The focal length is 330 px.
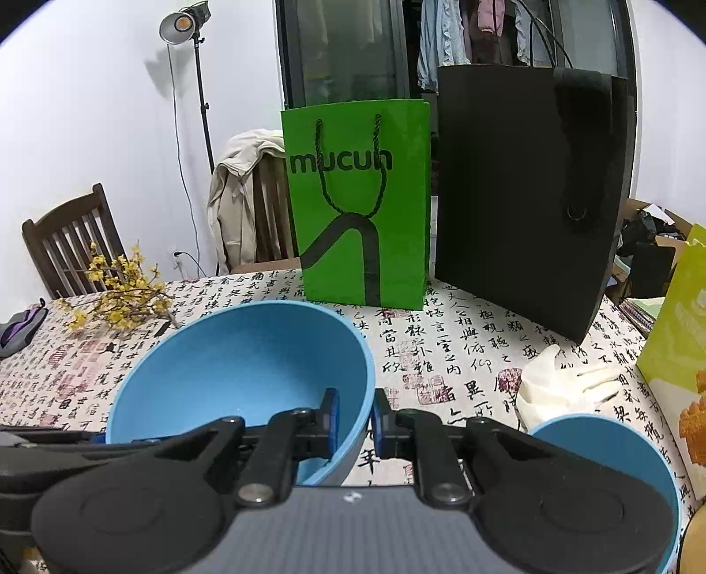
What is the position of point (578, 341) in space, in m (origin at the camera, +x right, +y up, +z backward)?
(0.289, -0.029, -0.350)

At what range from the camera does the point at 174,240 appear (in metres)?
1.50

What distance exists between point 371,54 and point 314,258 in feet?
5.58

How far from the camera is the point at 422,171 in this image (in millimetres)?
336

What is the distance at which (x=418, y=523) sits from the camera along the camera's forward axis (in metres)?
0.05

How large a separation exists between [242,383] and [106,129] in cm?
142.2

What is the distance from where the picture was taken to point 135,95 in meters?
1.01

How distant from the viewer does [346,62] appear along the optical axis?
1.43 meters

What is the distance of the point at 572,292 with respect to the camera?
0.34m

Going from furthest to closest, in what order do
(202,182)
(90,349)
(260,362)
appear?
1. (202,182)
2. (90,349)
3. (260,362)

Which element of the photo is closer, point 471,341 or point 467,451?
point 467,451

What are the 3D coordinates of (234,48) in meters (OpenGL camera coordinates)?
(-0.618, 1.394, -1.179)

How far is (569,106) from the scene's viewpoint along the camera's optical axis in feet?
0.76

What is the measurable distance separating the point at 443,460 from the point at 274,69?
1929 millimetres

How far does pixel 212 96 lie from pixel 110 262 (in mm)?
980

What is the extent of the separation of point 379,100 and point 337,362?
0.29 m

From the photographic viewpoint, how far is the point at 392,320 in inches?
16.89

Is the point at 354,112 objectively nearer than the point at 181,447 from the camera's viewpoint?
No

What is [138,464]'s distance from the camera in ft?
0.18

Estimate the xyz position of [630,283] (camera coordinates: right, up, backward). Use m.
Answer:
(1.341, 0.170, -1.165)

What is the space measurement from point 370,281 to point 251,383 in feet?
0.87

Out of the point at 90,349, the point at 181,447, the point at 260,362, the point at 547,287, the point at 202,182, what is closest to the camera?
the point at 181,447

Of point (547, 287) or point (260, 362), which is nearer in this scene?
point (260, 362)
